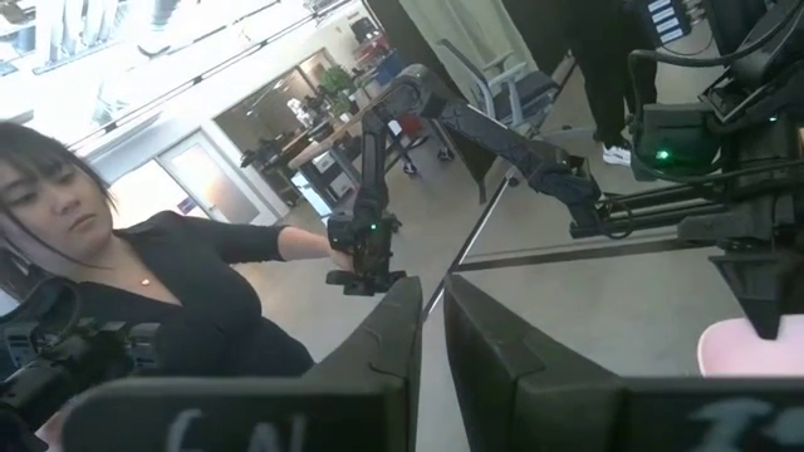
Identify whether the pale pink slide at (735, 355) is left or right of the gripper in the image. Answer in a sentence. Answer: Relative to the gripper, the pale pink slide at (735, 355) is on the right.
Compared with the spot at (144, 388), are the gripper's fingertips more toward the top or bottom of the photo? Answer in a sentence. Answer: The gripper's fingertips are nearer the top of the photo than the spot at (144, 388).
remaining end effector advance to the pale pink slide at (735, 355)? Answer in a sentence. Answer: The remaining forward travel before the fingers are even with the pale pink slide at (735, 355) is 20.7 centimetres.
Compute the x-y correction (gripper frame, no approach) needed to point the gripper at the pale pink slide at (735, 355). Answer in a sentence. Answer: Aligning the claw with the pale pink slide at (735, 355) in the end effector's frame takes 29.7 centimetres to the right and 18.7 centimetres down.
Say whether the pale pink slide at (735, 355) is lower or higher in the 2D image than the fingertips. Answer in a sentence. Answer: The pale pink slide at (735, 355) is lower in the 2D image.
